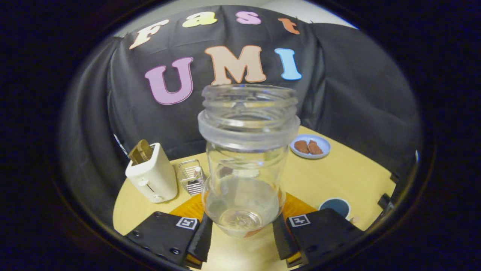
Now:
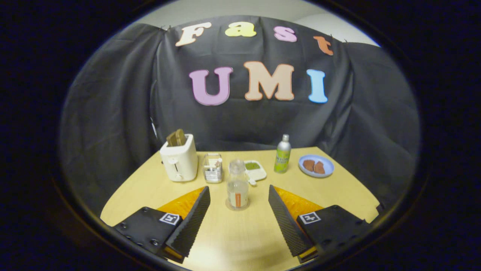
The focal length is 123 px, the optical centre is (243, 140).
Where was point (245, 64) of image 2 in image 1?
[207, 51]
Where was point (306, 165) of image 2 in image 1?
[299, 148]
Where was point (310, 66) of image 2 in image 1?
[277, 45]
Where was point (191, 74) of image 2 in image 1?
[146, 74]
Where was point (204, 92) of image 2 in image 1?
[165, 90]
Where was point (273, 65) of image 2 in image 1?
[237, 48]
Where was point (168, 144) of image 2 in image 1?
[133, 162]
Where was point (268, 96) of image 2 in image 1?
[238, 80]
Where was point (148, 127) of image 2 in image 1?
[114, 145]
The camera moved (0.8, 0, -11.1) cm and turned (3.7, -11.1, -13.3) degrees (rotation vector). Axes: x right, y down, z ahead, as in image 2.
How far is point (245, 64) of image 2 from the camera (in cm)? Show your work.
Same point in image 1: (207, 51)
Lens distortion: too large to triangulate
Depth ~ 66.7 cm
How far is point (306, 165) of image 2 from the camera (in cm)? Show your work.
Same point in image 1: (299, 148)
Lens distortion: too large to triangulate
Depth ~ 54.0 cm
